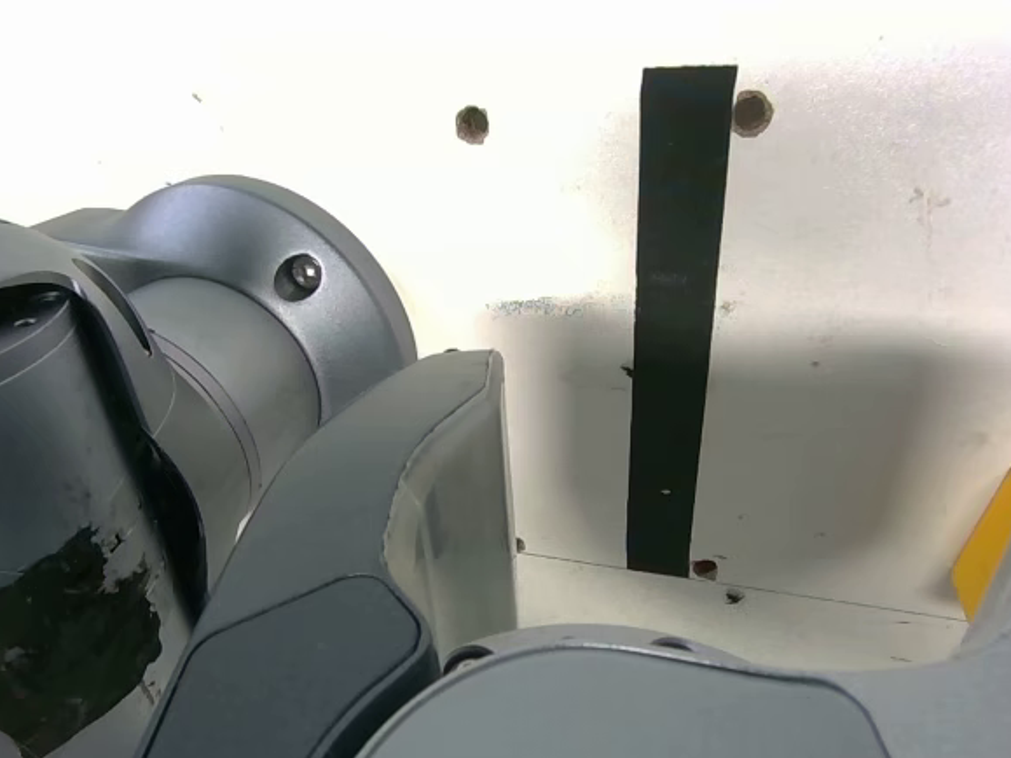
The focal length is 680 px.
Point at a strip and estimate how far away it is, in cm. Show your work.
Location: (678, 315)
Endpoints: (634, 314), (712, 321)
Size in the image = √((712 − 634)² + (321 − 314)²) = 78 px
True size ≈ 2.0 cm
Distance = focal length × true size ÷ size in the image = 680 × 2.0 ÷ 78 = 17.4 cm
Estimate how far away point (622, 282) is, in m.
0.177
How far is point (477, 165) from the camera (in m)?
0.171
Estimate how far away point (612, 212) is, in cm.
16.8
